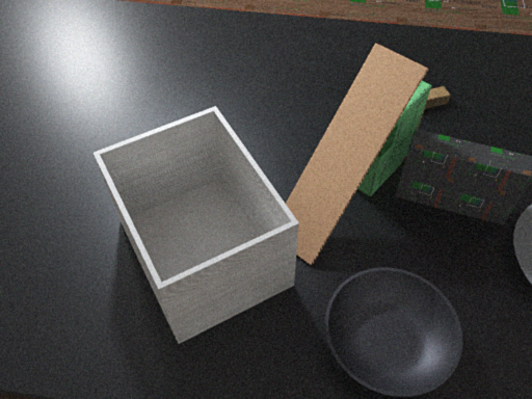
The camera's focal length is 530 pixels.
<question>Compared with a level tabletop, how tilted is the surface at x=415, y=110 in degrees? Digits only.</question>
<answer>89</answer>
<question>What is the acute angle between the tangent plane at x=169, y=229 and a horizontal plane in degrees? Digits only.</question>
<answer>0</answer>
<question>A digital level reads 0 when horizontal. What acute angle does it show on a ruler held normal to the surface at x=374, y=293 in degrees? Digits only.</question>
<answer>48</answer>
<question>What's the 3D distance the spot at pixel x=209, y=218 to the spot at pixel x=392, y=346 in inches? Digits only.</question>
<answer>9.2</answer>
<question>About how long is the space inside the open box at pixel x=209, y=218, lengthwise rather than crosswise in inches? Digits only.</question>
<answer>6.1</answer>
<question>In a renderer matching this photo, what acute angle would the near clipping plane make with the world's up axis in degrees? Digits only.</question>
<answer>53</answer>
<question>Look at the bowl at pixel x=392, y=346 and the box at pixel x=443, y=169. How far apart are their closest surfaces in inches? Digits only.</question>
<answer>4.4</answer>
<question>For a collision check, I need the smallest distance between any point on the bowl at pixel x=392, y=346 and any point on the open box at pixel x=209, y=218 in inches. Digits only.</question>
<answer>1.7</answer>
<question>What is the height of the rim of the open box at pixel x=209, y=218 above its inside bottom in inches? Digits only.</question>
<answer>4.3</answer>
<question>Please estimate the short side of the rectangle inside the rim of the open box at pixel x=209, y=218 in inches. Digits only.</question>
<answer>4.7</answer>
